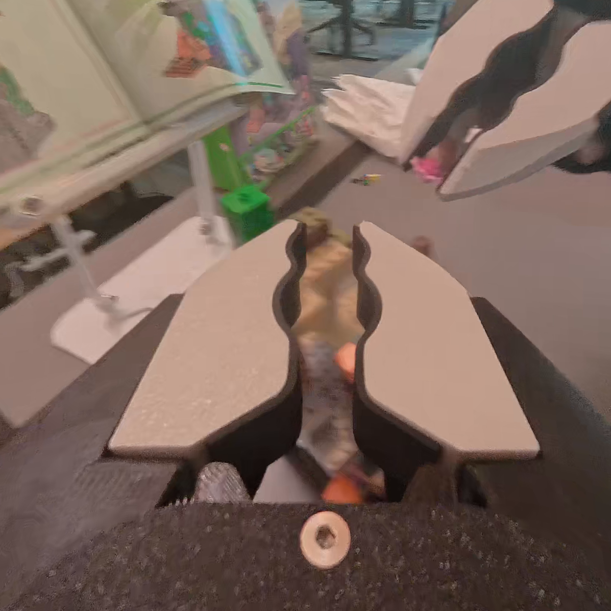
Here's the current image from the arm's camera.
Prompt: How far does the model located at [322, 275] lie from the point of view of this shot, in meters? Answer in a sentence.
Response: The estimated depth of the model located at [322, 275] from the camera is 0.198 m.

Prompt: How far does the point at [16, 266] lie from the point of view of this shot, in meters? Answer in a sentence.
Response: The estimated depth of the point at [16, 266] from the camera is 1.679 m.

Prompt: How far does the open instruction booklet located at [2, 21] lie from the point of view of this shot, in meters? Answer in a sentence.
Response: The estimated depth of the open instruction booklet located at [2, 21] from the camera is 0.244 m.

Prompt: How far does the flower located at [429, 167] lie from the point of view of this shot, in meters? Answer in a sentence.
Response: The estimated depth of the flower located at [429, 167] from the camera is 0.147 m.

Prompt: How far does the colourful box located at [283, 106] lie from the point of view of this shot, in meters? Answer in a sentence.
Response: The estimated depth of the colourful box located at [283, 106] from the camera is 0.556 m.

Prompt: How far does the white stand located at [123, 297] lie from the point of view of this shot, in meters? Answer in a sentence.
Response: The estimated depth of the white stand located at [123, 297] from the camera is 0.444 m.

